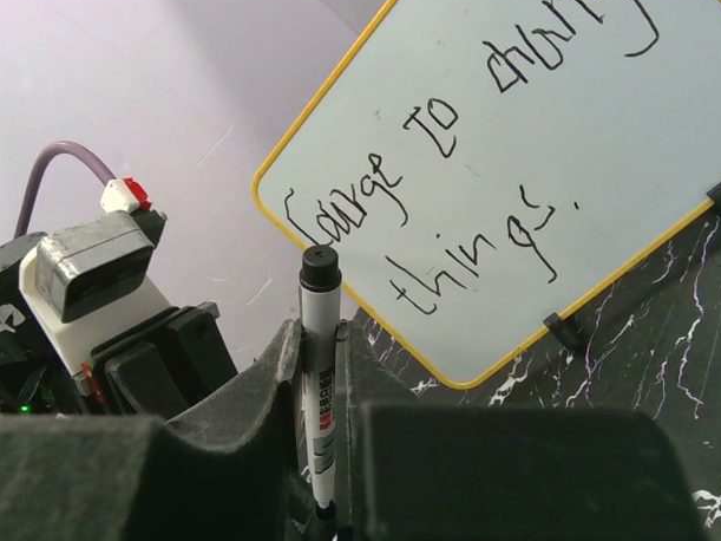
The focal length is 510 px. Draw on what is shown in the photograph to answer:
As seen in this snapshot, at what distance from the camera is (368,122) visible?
1.378 feet

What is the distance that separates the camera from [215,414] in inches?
3.09

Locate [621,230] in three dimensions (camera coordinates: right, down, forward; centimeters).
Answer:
(20.0, -3.0, 39.6)

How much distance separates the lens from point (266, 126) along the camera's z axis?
82.1 cm

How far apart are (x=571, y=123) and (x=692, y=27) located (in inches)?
3.62

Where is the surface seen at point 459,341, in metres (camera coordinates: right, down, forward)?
(0.089, 0.064, 0.461)

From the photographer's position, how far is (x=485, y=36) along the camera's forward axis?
0.377m

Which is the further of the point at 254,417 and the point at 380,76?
the point at 380,76

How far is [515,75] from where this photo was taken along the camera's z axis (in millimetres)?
380

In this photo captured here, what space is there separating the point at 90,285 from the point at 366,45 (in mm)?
286

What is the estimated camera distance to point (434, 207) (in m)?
0.429

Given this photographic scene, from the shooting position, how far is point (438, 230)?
0.434 m

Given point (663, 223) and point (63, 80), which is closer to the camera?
point (663, 223)

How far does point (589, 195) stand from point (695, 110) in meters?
0.087

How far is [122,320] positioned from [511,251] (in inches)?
11.88

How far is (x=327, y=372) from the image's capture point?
13.3cm

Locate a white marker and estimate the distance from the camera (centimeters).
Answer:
(320, 338), 13.0 centimeters
